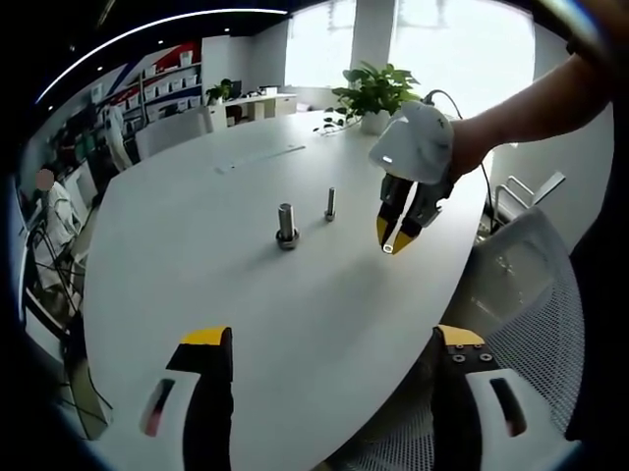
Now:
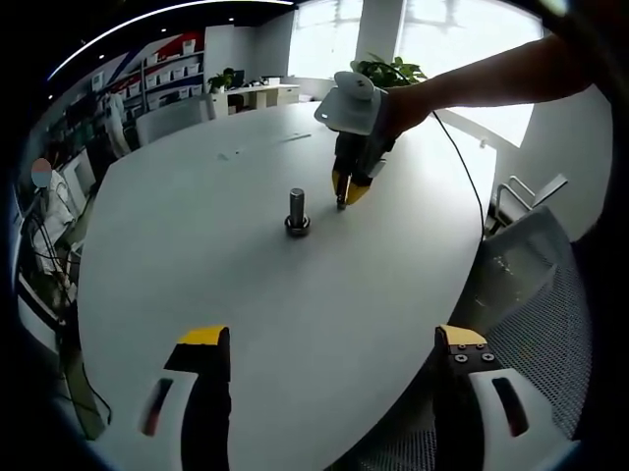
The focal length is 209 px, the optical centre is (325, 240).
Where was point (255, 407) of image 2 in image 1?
[248, 408]
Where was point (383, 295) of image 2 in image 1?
[371, 303]
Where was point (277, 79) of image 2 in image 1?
[274, 89]
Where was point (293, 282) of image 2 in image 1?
[285, 291]
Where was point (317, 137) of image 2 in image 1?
[312, 149]
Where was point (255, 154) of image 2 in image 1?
[251, 168]
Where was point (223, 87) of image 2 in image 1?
[221, 98]
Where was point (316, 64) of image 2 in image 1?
[312, 73]
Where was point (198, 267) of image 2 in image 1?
[197, 279]
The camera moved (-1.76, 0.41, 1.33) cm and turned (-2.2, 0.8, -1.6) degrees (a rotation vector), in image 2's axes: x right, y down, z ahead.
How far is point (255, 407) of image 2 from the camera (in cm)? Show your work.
Same point in image 1: (248, 408)
Lens distortion: too large to triangulate
Estimated depth ≈ 13.6 cm
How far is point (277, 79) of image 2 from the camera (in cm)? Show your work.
Same point in image 1: (274, 89)
Lens distortion: too large to triangulate
Estimated depth ≈ 272.8 cm
